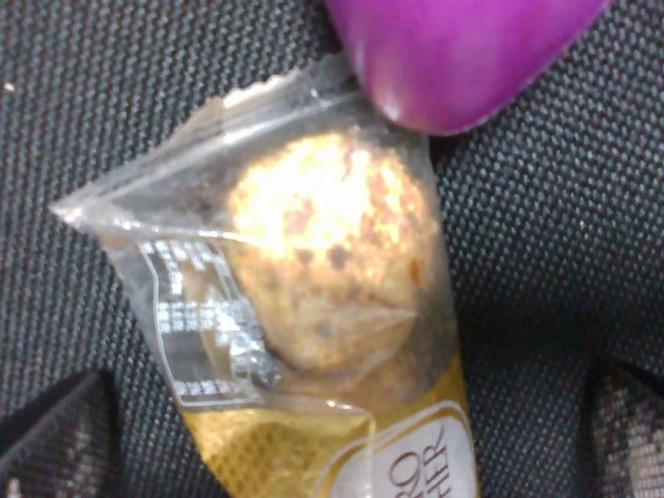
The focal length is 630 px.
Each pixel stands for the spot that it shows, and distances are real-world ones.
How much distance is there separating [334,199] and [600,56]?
2.03 inches

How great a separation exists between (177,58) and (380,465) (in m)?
0.071

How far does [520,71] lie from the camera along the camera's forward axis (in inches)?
2.78

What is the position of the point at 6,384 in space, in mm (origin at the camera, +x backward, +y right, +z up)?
(-124, -63, -26)

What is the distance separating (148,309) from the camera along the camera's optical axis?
9.8cm

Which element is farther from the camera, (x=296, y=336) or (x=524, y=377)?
(x=524, y=377)

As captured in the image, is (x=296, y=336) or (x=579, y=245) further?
(x=579, y=245)

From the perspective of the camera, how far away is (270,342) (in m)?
0.091

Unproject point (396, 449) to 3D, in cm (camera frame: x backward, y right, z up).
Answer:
(-9.2, 0.9, -2.9)

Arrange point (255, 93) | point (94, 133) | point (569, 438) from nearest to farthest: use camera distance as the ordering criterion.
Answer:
point (255, 93) → point (94, 133) → point (569, 438)

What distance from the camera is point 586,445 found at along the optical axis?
0.120 metres

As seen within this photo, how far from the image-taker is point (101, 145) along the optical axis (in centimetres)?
10.8

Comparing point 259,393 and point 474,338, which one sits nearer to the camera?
point 259,393

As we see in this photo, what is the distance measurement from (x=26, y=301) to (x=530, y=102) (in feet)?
0.316

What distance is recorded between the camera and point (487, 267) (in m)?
0.116

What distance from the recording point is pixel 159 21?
3.96 inches

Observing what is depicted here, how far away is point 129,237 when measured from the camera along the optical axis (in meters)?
0.088

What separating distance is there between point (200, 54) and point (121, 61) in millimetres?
13

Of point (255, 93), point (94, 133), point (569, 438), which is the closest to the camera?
point (255, 93)

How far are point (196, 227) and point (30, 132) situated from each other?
40 mm

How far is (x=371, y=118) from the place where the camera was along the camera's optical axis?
0.090 metres

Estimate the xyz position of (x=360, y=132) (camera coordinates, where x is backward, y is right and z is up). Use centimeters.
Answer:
(-8.9, 0.4, 1.7)

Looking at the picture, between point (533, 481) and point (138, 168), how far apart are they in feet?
0.335
